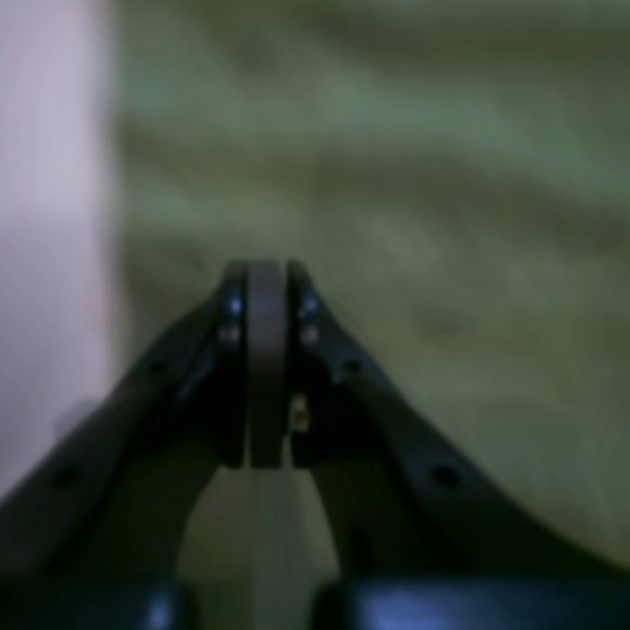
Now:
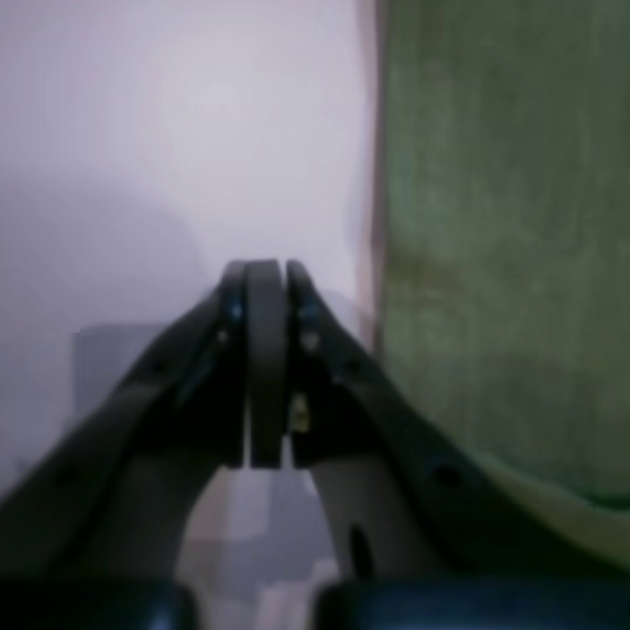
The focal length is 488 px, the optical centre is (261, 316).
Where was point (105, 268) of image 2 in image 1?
out of view
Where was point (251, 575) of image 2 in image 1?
hidden
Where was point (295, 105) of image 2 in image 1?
[2, 58]
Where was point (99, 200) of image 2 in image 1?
out of view
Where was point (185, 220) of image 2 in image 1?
out of view
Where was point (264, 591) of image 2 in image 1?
hidden
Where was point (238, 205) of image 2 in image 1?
out of view
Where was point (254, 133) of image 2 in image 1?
out of view
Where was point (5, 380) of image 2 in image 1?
out of view
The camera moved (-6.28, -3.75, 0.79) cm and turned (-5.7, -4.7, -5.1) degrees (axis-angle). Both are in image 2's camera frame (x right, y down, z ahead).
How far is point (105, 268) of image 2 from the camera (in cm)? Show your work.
Match in image 1: out of view, so can't triangulate
Estimated depth: about 13.9 cm
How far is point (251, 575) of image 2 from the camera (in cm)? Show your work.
Match in image 1: hidden, so can't triangulate
Estimated depth: about 15.1 cm
